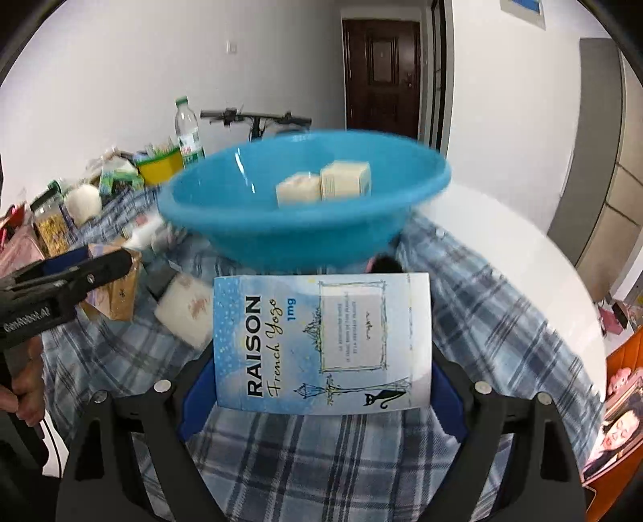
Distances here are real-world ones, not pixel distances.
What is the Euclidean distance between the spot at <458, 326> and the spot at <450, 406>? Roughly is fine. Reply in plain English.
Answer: Straight-line distance, the spot at <458, 326> to the spot at <450, 406>: 14 cm.
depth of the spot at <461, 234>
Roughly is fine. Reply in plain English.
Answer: The camera sees the spot at <461, 234> at a depth of 31 cm.
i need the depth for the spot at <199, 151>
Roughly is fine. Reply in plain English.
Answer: Measured from the camera, the spot at <199, 151> is 53 cm away.
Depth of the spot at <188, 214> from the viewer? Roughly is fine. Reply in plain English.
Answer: From the viewpoint of this photo, the spot at <188, 214> is 17 cm away.
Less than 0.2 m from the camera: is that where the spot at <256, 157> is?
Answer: nope
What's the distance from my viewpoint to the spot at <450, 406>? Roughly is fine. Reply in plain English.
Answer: The spot at <450, 406> appears at a camera distance of 7 cm.
